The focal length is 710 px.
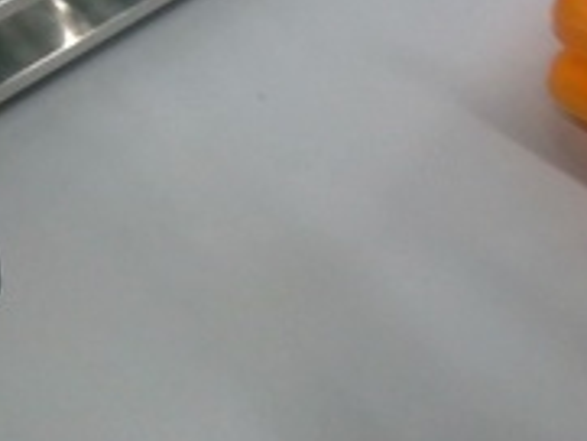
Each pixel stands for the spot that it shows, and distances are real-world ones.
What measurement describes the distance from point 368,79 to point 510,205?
0.072 metres

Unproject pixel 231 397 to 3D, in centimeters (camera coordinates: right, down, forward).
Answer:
(-1.6, 4.6, 19.1)

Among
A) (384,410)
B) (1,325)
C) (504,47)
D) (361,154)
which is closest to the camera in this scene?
(384,410)

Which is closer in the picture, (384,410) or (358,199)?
(384,410)

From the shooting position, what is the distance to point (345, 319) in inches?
7.89

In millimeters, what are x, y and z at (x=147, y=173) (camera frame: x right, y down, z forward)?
(-49, -16, 238)

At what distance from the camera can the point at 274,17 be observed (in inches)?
11.04

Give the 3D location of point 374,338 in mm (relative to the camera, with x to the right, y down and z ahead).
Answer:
(22, 32, 196)

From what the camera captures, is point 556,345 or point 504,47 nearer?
point 556,345

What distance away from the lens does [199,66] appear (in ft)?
0.880

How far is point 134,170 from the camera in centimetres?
24.0

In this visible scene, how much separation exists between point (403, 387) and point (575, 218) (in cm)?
7.5

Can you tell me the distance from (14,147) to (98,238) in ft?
0.186

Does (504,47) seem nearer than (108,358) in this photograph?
No

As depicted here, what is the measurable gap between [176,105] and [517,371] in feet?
0.482

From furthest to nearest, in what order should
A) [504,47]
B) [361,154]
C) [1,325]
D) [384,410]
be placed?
[504,47] → [361,154] → [1,325] → [384,410]

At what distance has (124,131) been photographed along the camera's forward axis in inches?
9.87

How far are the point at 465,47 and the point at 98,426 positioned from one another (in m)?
0.181

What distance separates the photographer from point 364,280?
0.680ft

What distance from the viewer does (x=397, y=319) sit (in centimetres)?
19.9

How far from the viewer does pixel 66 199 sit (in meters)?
0.235

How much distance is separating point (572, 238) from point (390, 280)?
0.055 metres

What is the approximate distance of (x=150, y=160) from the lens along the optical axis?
24.2cm
